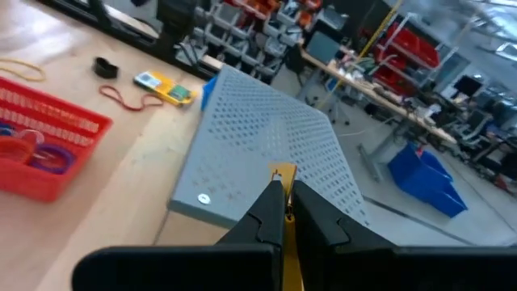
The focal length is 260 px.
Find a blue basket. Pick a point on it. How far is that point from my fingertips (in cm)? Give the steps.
Where the fingertips would meet: at (285, 191), depth ≈ 10.9 cm
Blue basket: at (422, 178), depth ≈ 293.7 cm
Ahead = object depth - fingertip depth = 293.7 - 10.9 = 282.8 cm
Right of the fingertips ≈ 183.5 cm
Down from the fingertips ≈ 33.9 cm
Total distance = sqrt(ahead^2 + right^2 + down^2) = sqrt(282.8^2 + 183.5^2 + 33.9^2) = 338.8 cm
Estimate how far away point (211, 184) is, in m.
0.224
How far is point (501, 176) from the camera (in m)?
4.637
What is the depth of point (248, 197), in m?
0.234
